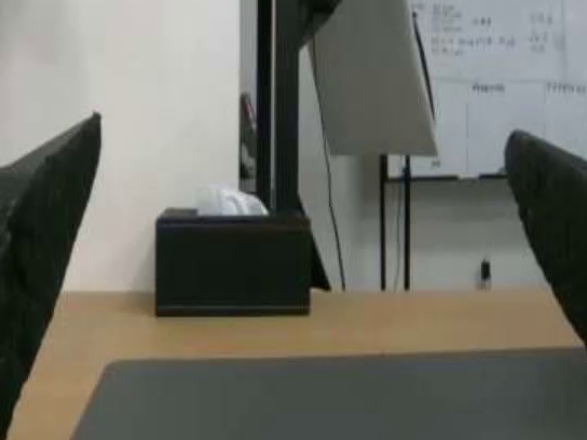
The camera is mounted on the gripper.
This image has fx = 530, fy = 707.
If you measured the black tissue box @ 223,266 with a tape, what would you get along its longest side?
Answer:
around 0.197 metres
